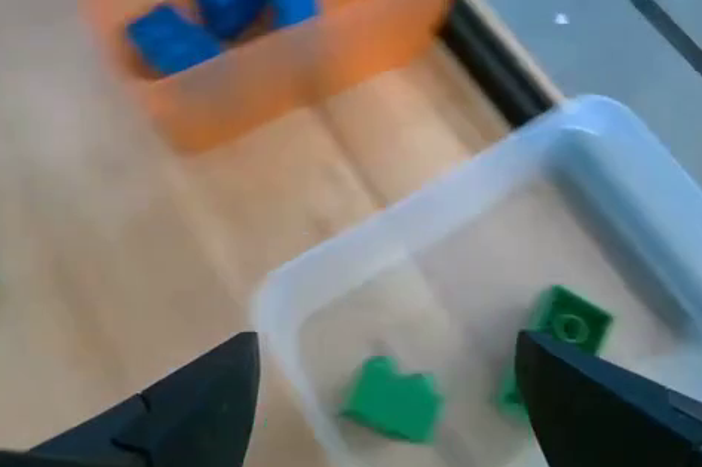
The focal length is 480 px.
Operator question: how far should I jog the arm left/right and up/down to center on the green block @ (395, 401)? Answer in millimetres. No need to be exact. right 6, down 46
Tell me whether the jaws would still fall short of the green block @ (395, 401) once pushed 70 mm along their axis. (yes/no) No.
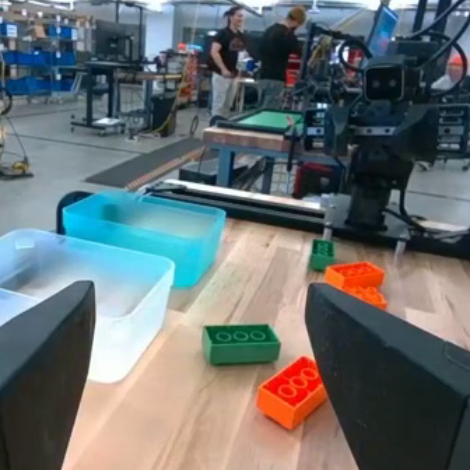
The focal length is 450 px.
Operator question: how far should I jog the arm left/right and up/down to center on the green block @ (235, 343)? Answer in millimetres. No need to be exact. right 47, down 174
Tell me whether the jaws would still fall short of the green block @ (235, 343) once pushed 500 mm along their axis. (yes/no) No.
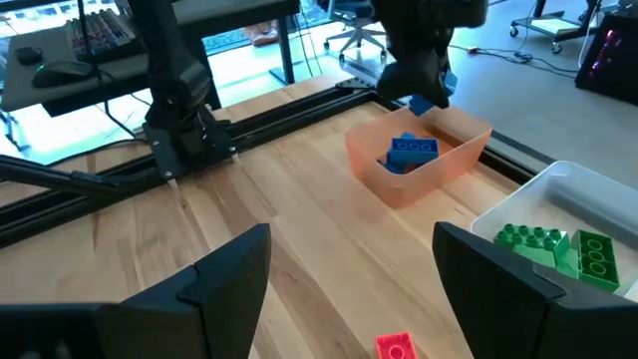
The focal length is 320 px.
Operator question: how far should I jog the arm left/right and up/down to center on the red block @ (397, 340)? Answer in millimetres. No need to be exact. right 55, down 183
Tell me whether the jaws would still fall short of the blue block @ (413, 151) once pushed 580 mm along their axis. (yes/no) No.
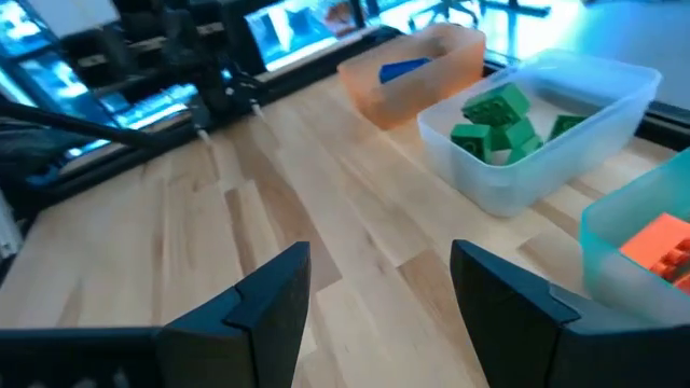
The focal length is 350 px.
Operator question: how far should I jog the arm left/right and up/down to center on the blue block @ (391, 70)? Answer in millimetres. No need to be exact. right 46, up 47
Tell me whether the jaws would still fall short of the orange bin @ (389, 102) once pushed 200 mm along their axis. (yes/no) Yes.
